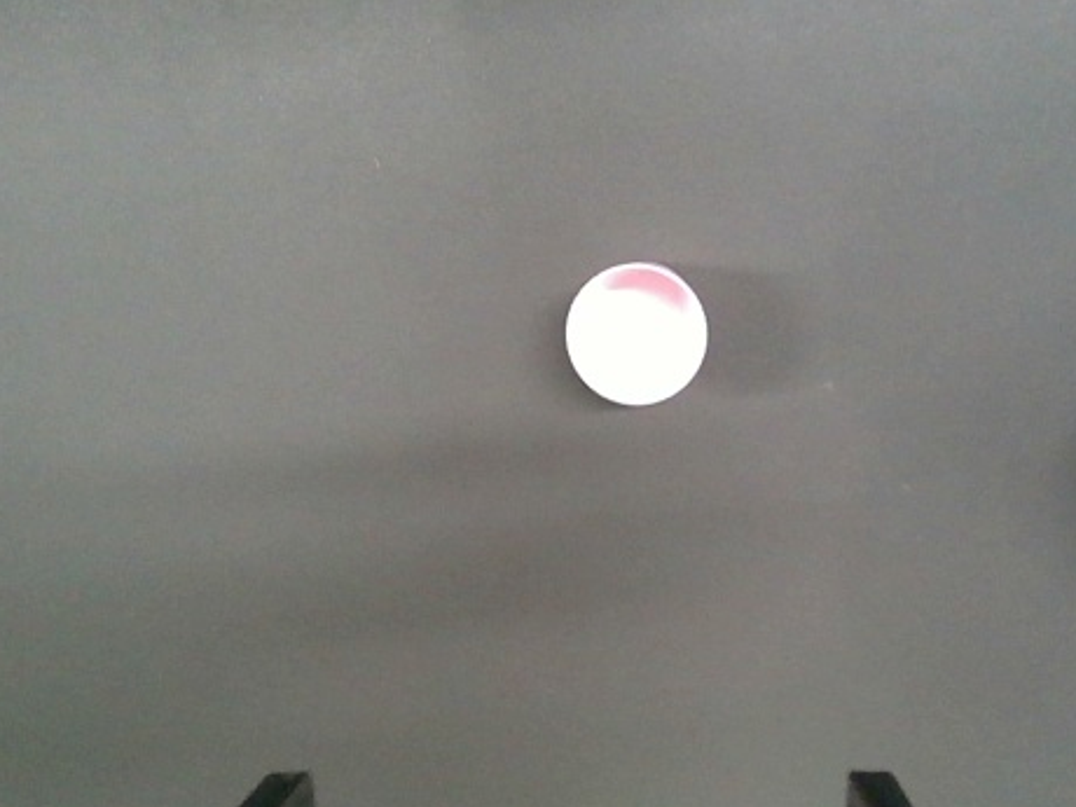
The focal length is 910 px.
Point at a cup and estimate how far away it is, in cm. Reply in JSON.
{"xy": [637, 333], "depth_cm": 54.9}
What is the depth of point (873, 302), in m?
0.554
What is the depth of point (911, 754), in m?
0.661
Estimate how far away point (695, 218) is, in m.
0.545
